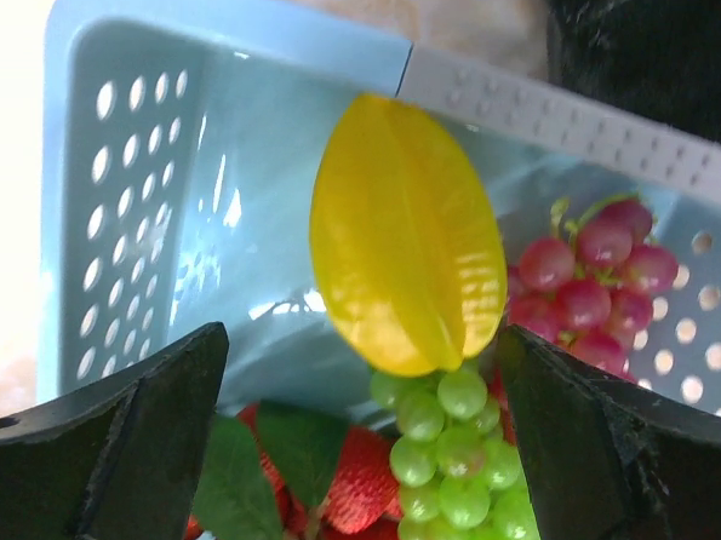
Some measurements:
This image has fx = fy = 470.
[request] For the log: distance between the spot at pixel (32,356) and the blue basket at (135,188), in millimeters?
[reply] 137 millimeters
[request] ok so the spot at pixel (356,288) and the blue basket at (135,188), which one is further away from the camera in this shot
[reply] the spot at pixel (356,288)
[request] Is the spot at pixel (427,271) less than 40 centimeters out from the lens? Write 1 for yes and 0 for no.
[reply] 1
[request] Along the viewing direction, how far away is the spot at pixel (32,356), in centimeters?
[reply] 21.3 centimeters
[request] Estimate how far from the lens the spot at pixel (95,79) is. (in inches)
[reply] 3.7 inches
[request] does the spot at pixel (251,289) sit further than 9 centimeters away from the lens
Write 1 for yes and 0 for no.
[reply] 1
